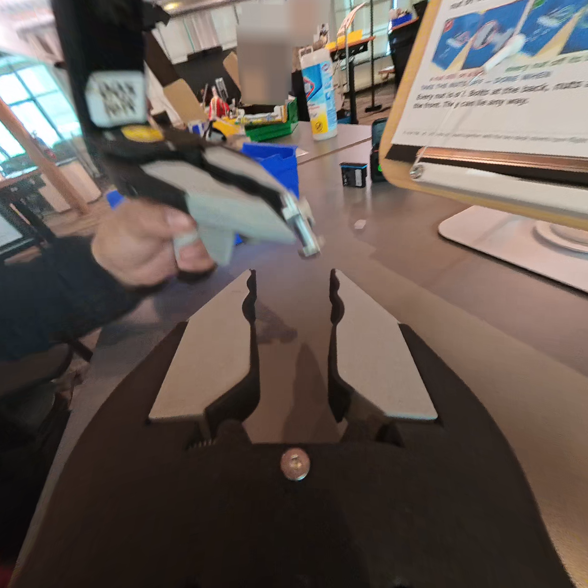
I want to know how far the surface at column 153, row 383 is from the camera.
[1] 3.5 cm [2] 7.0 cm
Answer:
[2] 7.0 cm
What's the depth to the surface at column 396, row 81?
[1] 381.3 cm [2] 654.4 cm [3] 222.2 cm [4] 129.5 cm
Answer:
[3] 222.2 cm
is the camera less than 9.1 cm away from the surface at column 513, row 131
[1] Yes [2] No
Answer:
[2] No
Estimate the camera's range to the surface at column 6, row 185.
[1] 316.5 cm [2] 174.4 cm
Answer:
[2] 174.4 cm
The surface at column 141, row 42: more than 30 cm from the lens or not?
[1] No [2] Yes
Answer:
[1] No
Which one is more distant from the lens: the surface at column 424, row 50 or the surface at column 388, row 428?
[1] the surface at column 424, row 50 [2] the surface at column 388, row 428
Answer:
[1] the surface at column 424, row 50
